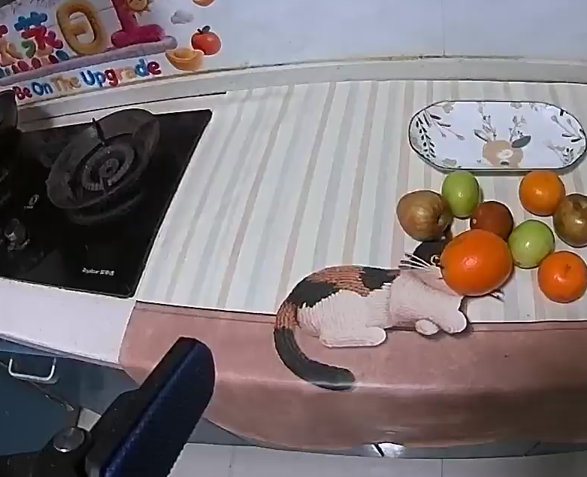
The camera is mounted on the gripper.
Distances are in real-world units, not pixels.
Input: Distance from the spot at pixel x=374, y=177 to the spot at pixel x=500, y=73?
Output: 0.322 m.
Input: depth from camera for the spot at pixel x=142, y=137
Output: 0.805 m.
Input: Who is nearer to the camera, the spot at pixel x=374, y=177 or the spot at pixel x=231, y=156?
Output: The spot at pixel x=374, y=177.
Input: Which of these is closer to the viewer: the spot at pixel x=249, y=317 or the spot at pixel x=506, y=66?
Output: The spot at pixel x=249, y=317.
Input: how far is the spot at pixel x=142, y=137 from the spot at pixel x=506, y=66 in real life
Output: 0.668 m.
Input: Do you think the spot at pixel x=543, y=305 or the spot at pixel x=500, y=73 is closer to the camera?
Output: The spot at pixel x=543, y=305.
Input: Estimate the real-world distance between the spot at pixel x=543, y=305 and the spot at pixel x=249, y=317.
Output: 0.361 m.
